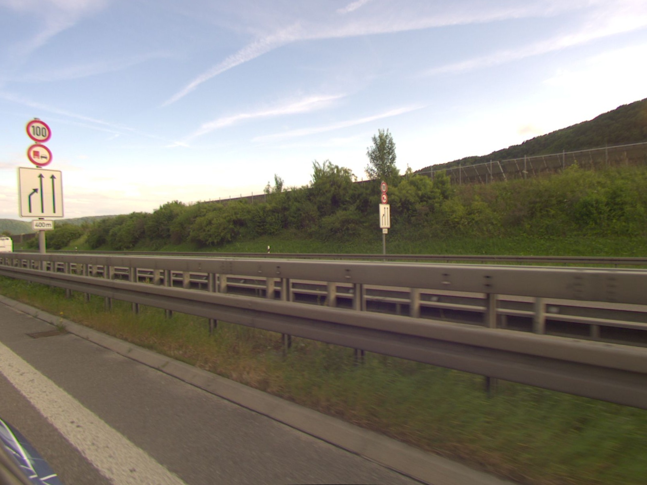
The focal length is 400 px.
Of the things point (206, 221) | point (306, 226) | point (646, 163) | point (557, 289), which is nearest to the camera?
point (557, 289)

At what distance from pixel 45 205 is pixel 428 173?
98.7ft

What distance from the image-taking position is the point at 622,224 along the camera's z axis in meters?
21.2

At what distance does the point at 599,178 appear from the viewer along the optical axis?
76.0 ft

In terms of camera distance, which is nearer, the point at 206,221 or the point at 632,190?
the point at 632,190

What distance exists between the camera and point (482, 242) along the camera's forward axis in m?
25.7

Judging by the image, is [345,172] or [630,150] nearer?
[630,150]

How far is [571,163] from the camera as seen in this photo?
29669 mm

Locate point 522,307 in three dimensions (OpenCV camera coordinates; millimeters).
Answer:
(2138, 682, 4263)

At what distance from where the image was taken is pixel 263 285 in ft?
23.7

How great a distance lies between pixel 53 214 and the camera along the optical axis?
46.0 ft

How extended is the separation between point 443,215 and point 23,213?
25392 millimetres

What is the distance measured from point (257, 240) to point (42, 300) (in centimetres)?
3145

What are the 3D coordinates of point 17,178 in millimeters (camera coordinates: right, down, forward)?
(-9819, -1998, 13271)

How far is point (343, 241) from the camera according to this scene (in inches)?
1342

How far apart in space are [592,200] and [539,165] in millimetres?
9911

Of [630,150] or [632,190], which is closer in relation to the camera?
[632,190]

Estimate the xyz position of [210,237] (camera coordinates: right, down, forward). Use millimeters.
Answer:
(-12376, -552, 44717)

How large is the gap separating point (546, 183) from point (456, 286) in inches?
1005

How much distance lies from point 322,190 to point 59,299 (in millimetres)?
29926

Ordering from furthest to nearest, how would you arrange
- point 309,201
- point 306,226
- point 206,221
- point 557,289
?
point 206,221 → point 309,201 → point 306,226 → point 557,289

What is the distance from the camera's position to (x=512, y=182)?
29852mm

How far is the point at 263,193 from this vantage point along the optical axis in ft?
161
